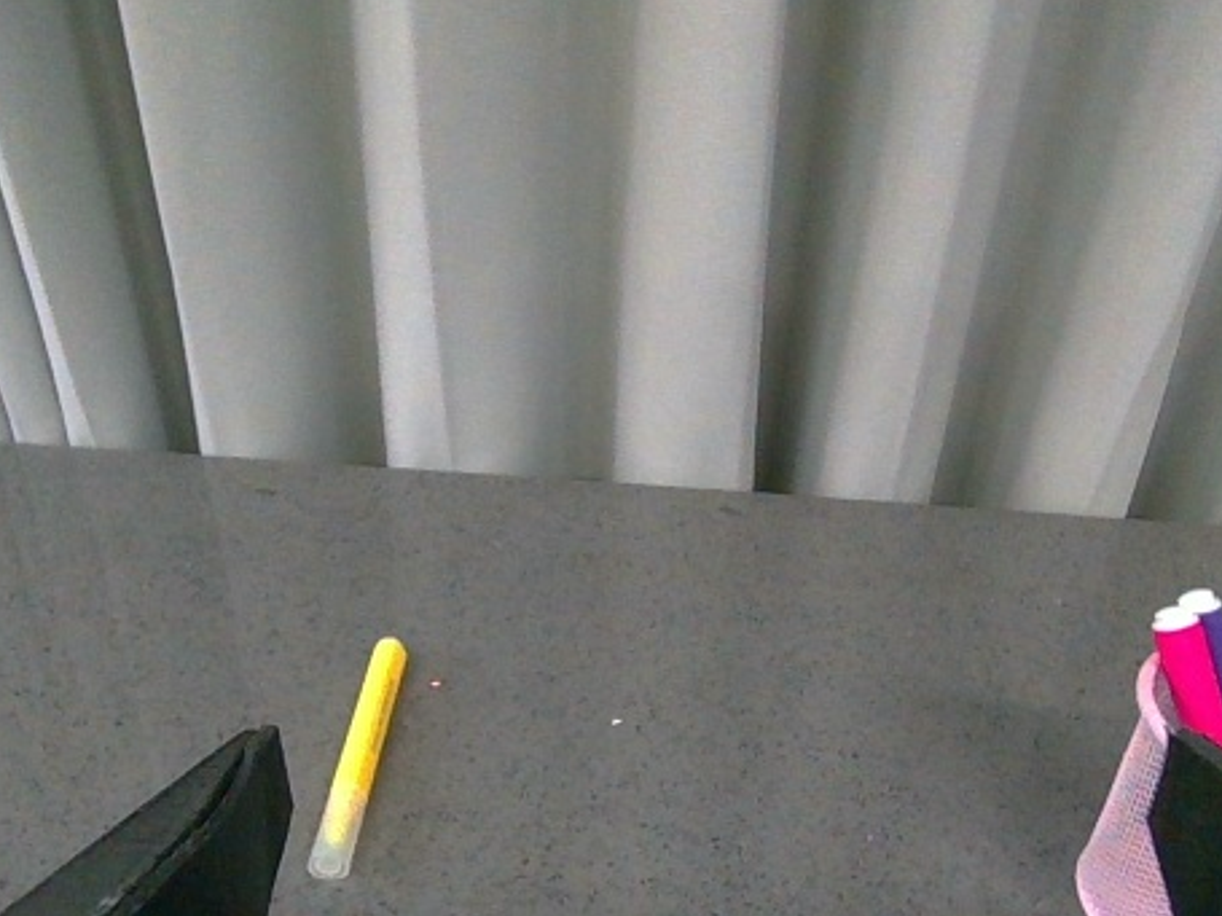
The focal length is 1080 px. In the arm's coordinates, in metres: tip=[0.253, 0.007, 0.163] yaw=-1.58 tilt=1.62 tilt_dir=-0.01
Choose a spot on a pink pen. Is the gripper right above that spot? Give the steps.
Pink pen: pixel (1183, 646)
Going straight down, the gripper lands: below the image
Gap right in the image ≈ 0.179 m
Gap up in the image ≈ 0.212 m
Image right, in the arm's axes = (cos(yaw), sin(yaw)) = (cos(-1.58), sin(-1.58)) = (-0.009, -1.000)
Image up, in the arm's axes = (-sin(yaw), cos(yaw)) = (1.000, -0.009)
Move = gap right × image right + gap up × image up = 0.179 × (-0.009, -1.000) + 0.212 × (1.000, -0.009) = (0.210, -0.181) m
Goal = tip + move = (0.253, 0.007) + (0.210, -0.181) = (0.463, -0.174) m
Length of the move = √(0.210² + (-0.181)²) = 0.277 m
Lined up (within 0.02 m)? 0.277 ≥ 0.02, so no
